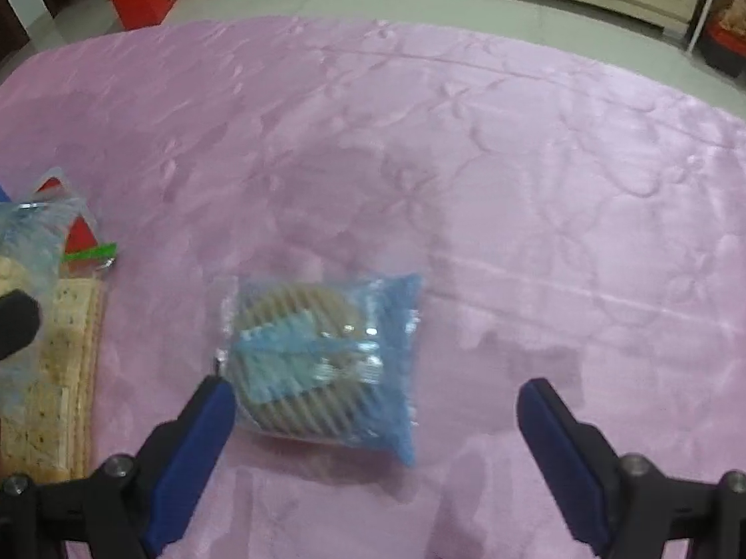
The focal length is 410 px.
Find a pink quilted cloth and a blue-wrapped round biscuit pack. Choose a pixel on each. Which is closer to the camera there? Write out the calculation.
Pink quilted cloth: at (508, 165), depth ≈ 20.5 cm
Blue-wrapped round biscuit pack: at (321, 358), depth ≈ 14.1 cm
Depths: 14.1 < 20.5
Answer: blue-wrapped round biscuit pack
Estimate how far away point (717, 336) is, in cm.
14.8
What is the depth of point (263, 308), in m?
0.16
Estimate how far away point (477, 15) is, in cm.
103.6
